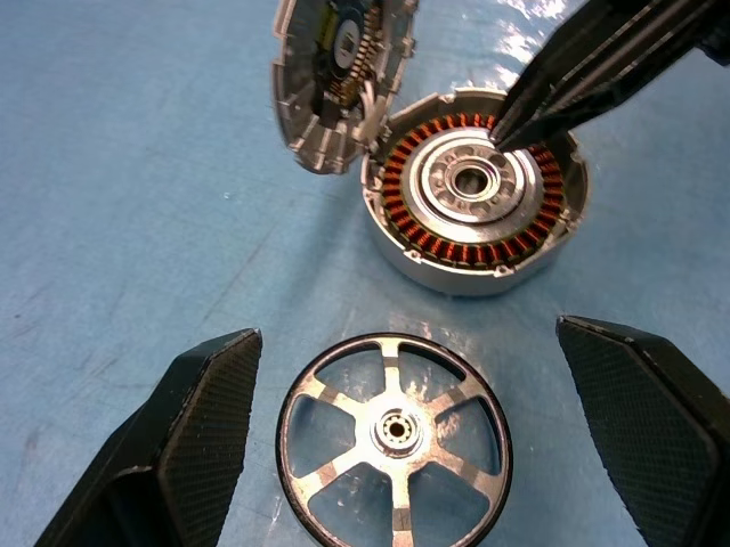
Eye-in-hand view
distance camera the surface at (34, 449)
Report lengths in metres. 0.185 m
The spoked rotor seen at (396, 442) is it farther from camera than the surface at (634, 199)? Nope
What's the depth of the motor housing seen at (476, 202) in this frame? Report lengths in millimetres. 184 mm
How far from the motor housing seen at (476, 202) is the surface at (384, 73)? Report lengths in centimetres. 6.4 cm
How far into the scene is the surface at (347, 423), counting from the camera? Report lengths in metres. 0.183 m
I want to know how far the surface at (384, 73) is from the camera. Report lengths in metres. 0.181 m
